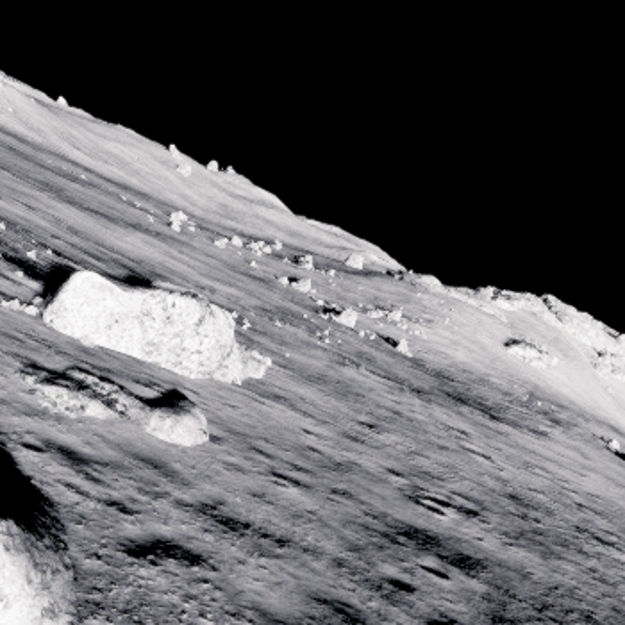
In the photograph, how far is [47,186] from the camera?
40.7 metres

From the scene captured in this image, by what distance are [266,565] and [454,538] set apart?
8027mm

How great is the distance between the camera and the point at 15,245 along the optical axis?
20669mm

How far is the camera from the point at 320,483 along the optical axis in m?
13.9

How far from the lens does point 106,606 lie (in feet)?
19.7

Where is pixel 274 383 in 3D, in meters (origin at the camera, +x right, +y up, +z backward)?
(-1.56, -2.82, -21.96)

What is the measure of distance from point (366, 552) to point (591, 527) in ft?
54.0

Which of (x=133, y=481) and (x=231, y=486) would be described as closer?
(x=133, y=481)

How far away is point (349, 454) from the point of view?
17.8 metres

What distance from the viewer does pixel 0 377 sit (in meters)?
10.1

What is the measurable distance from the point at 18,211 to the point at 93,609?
25.7 m

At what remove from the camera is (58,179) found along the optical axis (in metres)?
48.0

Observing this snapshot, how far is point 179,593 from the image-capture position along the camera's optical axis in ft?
22.7

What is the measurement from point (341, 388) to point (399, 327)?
41.8 metres

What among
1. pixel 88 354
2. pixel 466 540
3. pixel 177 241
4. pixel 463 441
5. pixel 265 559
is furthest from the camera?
pixel 177 241

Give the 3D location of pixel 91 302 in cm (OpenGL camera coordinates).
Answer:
(-571, 22, -1431)

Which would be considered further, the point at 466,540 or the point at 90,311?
the point at 466,540

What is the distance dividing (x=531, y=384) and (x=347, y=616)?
246 feet

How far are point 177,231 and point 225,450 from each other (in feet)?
158

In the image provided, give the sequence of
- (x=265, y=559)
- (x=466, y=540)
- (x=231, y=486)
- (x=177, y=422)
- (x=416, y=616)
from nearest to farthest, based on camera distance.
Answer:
(x=265, y=559) < (x=416, y=616) < (x=231, y=486) < (x=177, y=422) < (x=466, y=540)

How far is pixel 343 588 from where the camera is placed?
944cm

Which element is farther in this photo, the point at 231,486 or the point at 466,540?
the point at 466,540

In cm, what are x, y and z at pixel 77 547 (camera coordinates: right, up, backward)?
(-307, -307, -675)
